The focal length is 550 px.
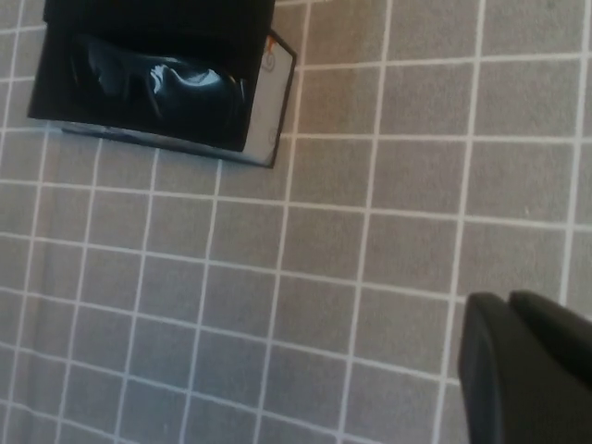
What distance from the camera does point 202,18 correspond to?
310 millimetres

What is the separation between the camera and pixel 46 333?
384mm

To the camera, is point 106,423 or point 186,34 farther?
point 106,423

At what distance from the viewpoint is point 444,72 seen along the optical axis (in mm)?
289

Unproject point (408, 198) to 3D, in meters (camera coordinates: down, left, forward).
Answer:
(-0.016, -0.063, 0.291)

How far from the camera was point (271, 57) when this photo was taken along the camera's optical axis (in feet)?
1.007

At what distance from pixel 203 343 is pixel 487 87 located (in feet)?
0.697

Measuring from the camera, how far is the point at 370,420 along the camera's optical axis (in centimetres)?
29.0

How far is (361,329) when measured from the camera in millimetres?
295

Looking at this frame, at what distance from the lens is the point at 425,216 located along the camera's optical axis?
0.941ft

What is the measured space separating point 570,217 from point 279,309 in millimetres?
155

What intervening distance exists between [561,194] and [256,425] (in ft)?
0.658

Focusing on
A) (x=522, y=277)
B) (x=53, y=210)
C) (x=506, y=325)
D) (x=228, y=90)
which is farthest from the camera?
(x=53, y=210)

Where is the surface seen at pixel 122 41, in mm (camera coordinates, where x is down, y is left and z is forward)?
(-112, 99, 335)

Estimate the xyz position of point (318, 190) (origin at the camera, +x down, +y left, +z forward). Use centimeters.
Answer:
(-2.1, -1.7, 31.2)

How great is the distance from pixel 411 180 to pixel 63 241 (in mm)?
240

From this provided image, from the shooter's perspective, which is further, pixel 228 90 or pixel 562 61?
pixel 228 90

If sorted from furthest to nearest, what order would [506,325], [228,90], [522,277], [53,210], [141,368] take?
[53,210] > [141,368] > [228,90] > [522,277] > [506,325]

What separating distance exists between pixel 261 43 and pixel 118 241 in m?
0.160

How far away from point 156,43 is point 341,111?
11.4 cm

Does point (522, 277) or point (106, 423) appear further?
point (106, 423)

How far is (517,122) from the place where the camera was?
0.895ft

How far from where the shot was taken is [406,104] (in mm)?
296
